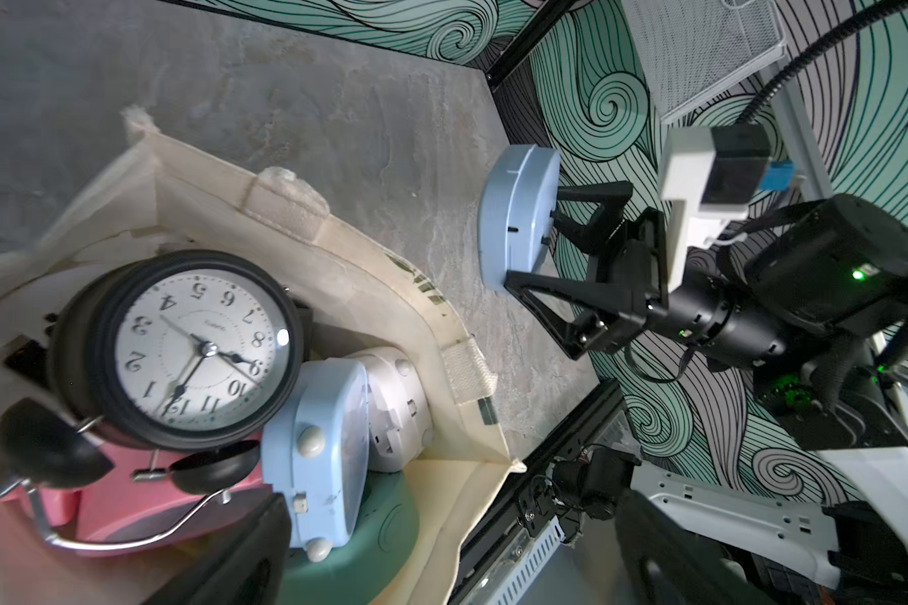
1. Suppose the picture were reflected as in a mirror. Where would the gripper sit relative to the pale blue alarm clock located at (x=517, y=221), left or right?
Right
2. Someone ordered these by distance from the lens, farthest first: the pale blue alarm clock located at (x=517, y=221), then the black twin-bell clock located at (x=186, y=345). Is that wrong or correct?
Correct
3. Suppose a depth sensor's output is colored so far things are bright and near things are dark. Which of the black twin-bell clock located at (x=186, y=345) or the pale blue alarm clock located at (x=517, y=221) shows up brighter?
The pale blue alarm clock
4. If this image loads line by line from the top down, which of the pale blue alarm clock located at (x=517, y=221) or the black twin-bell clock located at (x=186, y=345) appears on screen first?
The pale blue alarm clock
